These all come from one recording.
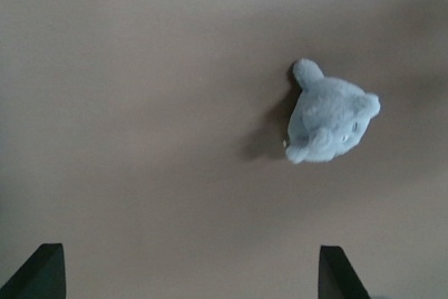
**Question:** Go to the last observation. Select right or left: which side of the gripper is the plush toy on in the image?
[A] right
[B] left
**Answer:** A

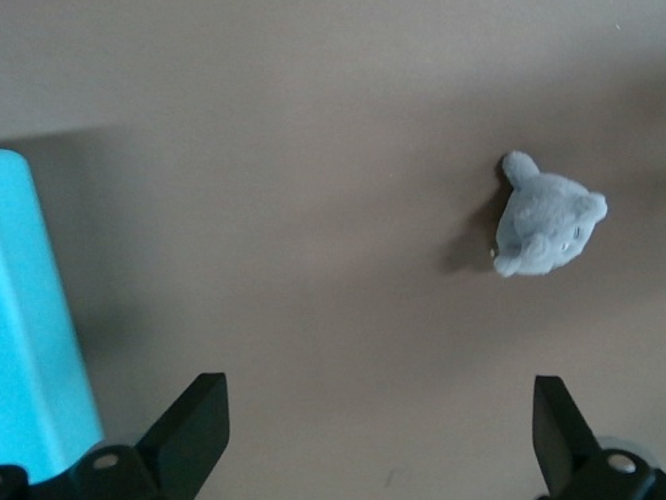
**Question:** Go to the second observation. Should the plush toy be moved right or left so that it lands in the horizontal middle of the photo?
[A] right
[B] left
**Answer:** B

